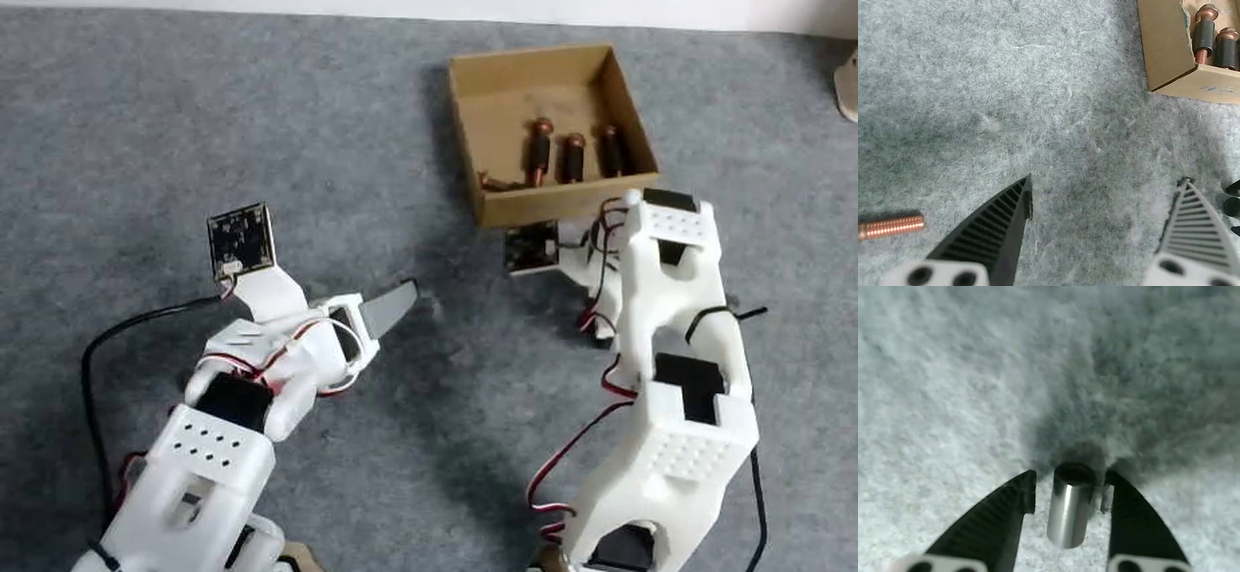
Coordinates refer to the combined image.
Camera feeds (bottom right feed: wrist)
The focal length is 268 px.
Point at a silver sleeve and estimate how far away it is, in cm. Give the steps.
Position in the image: (1071, 509)
Endpoints: (1064, 547), (1076, 464)
Size in the image = sqrt((1076 - 1064)^2 + (547 - 464)^2) = 84 px
True size: about 3.7 cm
Depth = focal length * true size / size in the image = 268 * 3.7 / 84 = 11.8 cm
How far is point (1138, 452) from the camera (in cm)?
11.4
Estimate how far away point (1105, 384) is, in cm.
10.5
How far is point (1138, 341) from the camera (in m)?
0.098
